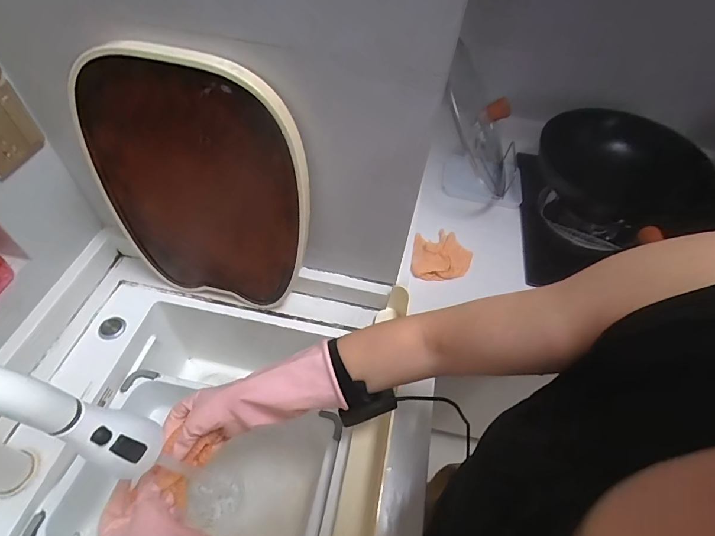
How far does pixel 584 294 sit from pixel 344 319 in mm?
438

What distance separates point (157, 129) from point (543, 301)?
1.473 ft

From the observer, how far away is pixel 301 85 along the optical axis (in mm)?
456

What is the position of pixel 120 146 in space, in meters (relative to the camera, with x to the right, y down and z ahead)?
(-0.291, -0.149, 0.487)

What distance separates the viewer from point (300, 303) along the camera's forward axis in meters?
0.674

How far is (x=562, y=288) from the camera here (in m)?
0.298

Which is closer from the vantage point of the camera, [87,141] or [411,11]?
[411,11]

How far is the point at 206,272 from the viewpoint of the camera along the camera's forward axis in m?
0.638

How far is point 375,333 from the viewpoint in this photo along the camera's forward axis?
422 mm

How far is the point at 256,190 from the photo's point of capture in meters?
0.497

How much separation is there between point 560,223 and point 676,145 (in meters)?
0.234

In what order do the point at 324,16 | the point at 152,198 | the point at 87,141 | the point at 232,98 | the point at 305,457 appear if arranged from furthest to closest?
1. the point at 305,457
2. the point at 152,198
3. the point at 87,141
4. the point at 232,98
5. the point at 324,16

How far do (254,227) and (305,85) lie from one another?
20.1cm

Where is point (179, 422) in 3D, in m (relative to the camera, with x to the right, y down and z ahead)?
(-0.217, 0.189, 0.482)

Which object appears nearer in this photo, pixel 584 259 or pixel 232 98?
pixel 232 98

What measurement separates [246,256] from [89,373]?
0.293 meters

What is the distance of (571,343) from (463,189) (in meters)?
0.666

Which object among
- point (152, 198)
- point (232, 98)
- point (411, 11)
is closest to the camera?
point (411, 11)

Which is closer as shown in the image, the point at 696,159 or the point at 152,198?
the point at 152,198

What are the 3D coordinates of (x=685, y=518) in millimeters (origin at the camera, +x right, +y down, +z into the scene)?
(137, 105, 164)

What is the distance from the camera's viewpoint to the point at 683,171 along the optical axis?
741 millimetres

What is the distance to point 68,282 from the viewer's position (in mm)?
623

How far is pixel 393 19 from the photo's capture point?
305 millimetres
